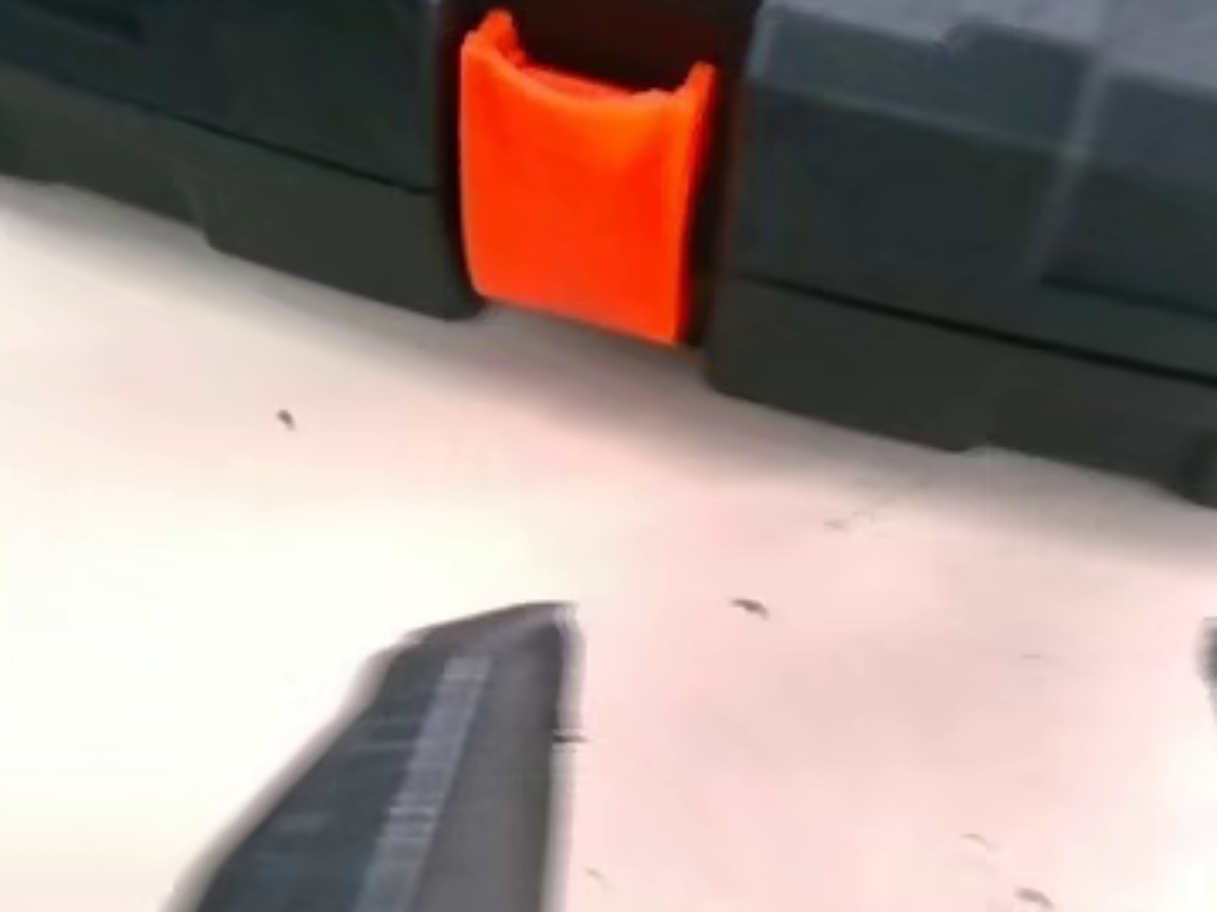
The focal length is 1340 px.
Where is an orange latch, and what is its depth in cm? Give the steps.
Pixel: (577, 164)
Edges: (461, 161), (694, 190)
Span in pixels = √((694 - 461)² + (190 - 161)²) = 235 px
Actual span ≈ 2.9 cm
Depth = focal length · actual span / span in pixels = 1340 · 2.9 / 235 = 16.5 cm
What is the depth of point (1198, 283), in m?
0.16
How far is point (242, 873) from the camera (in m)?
0.07
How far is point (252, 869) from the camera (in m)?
0.07
